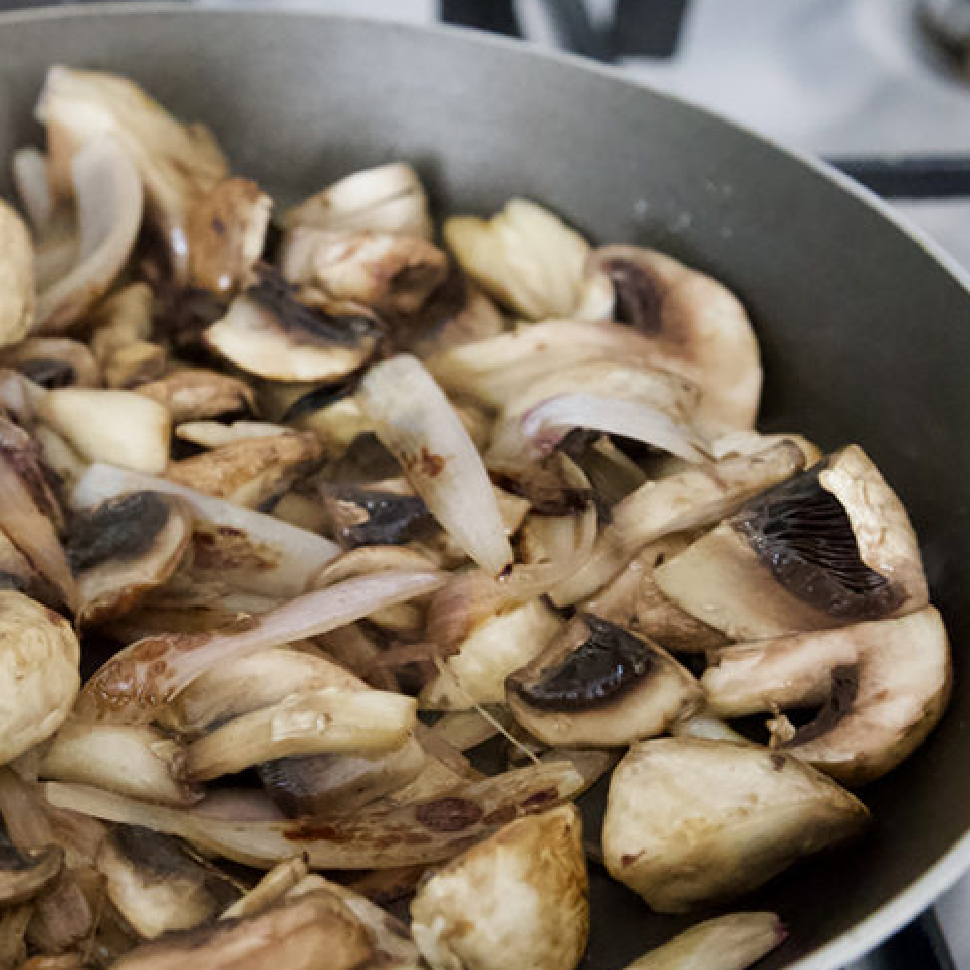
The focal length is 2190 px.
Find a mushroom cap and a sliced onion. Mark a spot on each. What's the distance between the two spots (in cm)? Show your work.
Mushroom cap: at (715, 820), depth ≈ 33.0 cm
Sliced onion: at (356, 832), depth ≈ 33.7 cm
Difference across the image ≈ 5.4 cm
Depth difference = 33.7 − 33.0 = 0.7 cm
Distance = √(difference across the image² + depth difference²) = √(5.4² + 0.7²) = 5.4 cm
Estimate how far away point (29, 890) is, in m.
0.330
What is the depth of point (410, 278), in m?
0.436
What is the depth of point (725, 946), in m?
0.321
